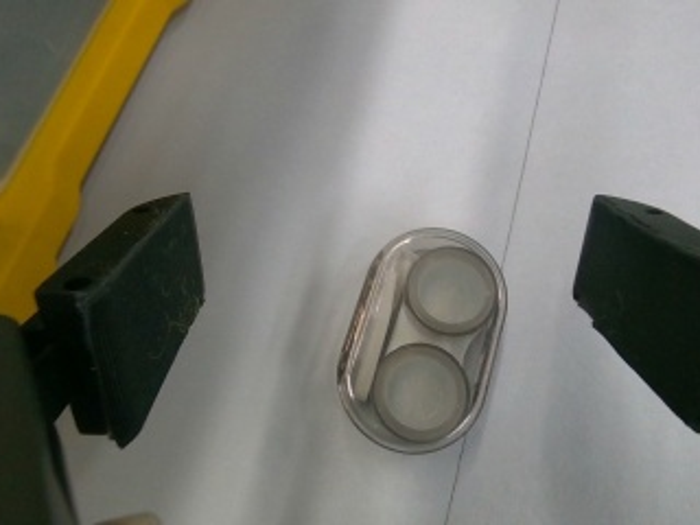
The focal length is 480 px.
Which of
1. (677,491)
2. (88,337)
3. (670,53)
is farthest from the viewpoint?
(670,53)

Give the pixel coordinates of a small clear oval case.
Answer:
(423,337)

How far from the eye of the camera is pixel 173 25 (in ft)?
0.63

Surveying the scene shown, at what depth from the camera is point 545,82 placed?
0.571 feet

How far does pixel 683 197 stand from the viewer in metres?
0.16

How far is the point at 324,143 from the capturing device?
0.561ft

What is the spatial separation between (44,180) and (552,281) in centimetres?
16.2

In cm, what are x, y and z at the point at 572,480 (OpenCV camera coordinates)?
(6.3, 6.2, 13.2)

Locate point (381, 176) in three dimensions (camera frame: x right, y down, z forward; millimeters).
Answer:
(11, -30, 166)

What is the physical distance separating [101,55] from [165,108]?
0.03 m

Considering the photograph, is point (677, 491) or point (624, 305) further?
point (677, 491)

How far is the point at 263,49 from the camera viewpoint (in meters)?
0.19

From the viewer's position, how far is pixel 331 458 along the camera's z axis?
0.14 meters

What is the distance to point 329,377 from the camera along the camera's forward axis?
0.478 feet

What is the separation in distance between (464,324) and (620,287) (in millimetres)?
50

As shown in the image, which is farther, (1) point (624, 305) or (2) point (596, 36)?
(2) point (596, 36)

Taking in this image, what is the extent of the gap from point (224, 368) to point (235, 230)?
46 millimetres

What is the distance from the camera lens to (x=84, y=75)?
157 mm
